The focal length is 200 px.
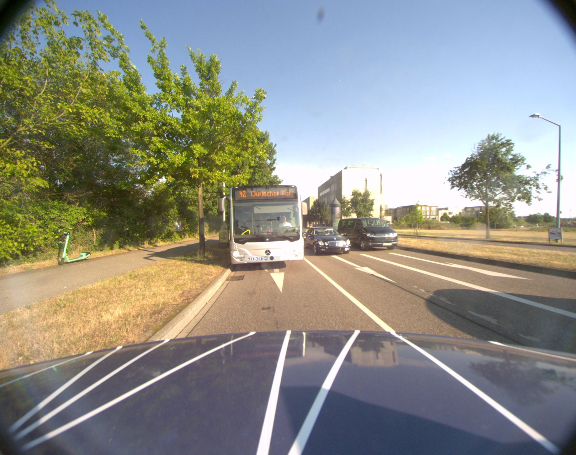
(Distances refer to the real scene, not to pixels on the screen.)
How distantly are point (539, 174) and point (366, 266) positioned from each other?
78.6 ft

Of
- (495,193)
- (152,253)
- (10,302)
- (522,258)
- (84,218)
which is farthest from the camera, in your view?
(495,193)

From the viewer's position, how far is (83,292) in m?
4.76

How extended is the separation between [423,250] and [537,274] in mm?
4377

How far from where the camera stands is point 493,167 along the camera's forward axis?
1955 centimetres

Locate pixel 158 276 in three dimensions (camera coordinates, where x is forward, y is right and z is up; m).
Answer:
(6.30, -4.08, -1.45)

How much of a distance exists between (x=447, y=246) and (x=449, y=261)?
15.4ft

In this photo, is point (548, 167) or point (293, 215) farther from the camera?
point (548, 167)

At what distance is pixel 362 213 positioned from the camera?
4752cm

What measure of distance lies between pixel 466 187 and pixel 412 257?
22828 millimetres

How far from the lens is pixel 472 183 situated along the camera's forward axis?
79.0 feet

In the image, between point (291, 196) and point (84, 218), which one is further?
point (84, 218)

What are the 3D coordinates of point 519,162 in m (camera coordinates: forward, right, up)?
(20.38, 23.22, 6.75)

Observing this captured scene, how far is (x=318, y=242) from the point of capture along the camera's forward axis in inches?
408

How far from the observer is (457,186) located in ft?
81.9

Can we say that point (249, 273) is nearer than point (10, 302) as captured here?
No

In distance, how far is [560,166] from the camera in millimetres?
16149

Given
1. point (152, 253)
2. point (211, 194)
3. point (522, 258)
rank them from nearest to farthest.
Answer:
point (522, 258), point (152, 253), point (211, 194)

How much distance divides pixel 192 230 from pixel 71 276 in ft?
49.2

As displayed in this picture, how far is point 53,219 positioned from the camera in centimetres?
744

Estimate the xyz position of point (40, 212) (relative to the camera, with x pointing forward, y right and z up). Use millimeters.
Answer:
(7173, -8821, 611)

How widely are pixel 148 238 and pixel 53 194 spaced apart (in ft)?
19.3

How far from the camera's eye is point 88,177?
9.04 meters
